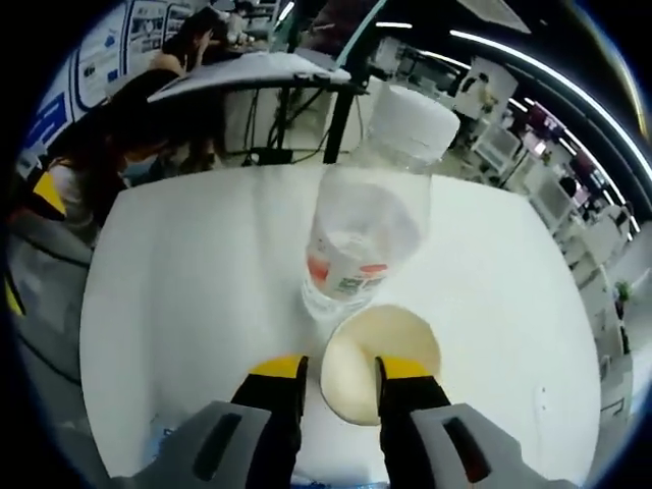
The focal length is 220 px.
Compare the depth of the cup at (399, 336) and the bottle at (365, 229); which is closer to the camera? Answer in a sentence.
Measured from the camera, the closer of the cup at (399, 336) and the bottle at (365, 229) is the bottle.
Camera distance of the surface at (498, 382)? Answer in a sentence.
The surface at (498, 382) lies at roughly 17.9 cm from the camera.
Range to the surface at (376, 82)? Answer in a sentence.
The distance between the camera and the surface at (376, 82) comes out to 116.7 cm.
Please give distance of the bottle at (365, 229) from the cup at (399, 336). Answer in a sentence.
The segment joining the bottle at (365, 229) and the cup at (399, 336) has a length of 7.1 cm.
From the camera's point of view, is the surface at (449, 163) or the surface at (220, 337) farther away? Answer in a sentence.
Between the surface at (220, 337) and the surface at (449, 163), the more distant from the lens is the surface at (449, 163).
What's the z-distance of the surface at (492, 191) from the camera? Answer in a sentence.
The surface at (492, 191) is at a depth of 47.5 cm.
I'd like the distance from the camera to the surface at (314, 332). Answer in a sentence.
Relative to the camera, the surface at (314, 332) sits at a depth of 18.2 cm.
